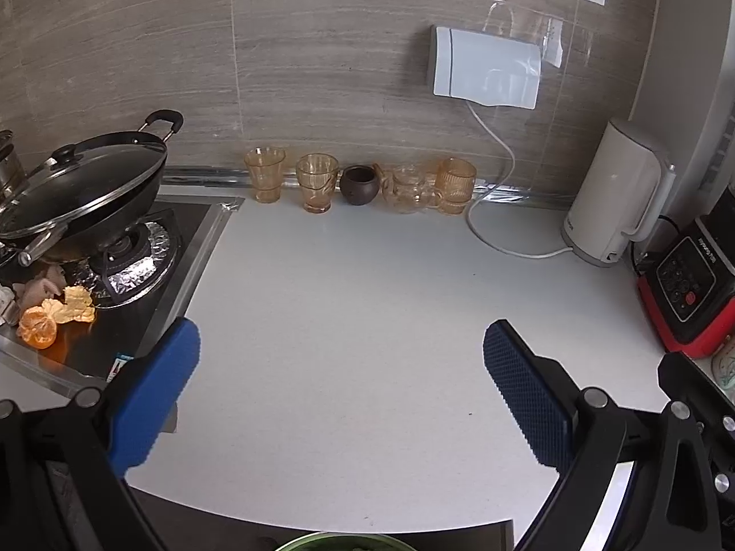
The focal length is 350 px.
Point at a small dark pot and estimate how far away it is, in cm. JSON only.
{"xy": [360, 185], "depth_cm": 61.8}
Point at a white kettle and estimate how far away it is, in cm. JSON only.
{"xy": [616, 196], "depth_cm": 46.5}
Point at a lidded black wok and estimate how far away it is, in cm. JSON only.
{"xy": [73, 196], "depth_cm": 34.9}
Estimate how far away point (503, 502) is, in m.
0.261
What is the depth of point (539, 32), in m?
0.469
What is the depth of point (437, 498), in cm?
27.4
